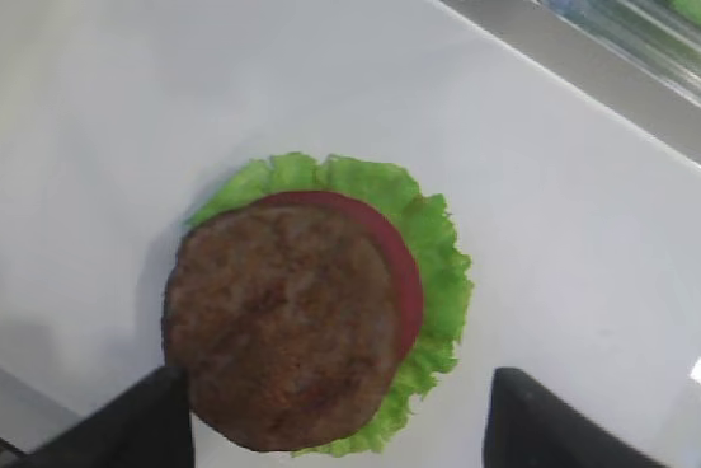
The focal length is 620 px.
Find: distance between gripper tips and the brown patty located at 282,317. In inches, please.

About 4.2 in straight-line.

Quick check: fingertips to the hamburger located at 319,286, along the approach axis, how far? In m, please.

Something like 0.104 m.

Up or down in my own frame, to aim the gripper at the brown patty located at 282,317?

Go down.

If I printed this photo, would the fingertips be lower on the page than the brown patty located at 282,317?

Yes.

